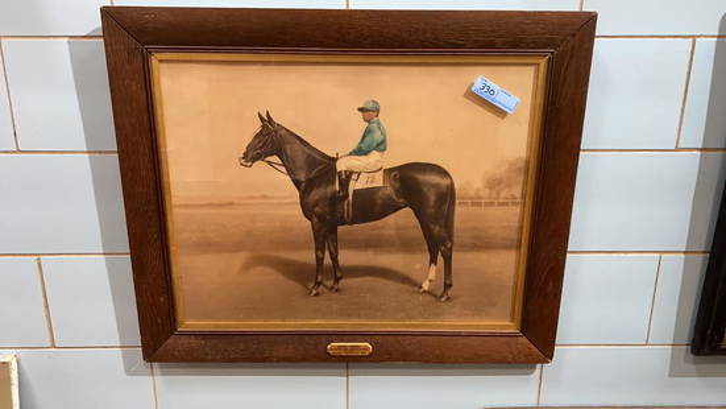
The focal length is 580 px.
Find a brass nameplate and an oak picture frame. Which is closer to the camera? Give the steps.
Brass nameplate: pixel (349, 348), depth ≈ 89.8 cm
Oak picture frame: pixel (347, 38), depth ≈ 77.6 cm
Depths: 77.6 < 89.8
Closer to the camera: oak picture frame
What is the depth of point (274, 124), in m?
0.814
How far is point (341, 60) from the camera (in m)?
0.789
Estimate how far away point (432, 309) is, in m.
0.894
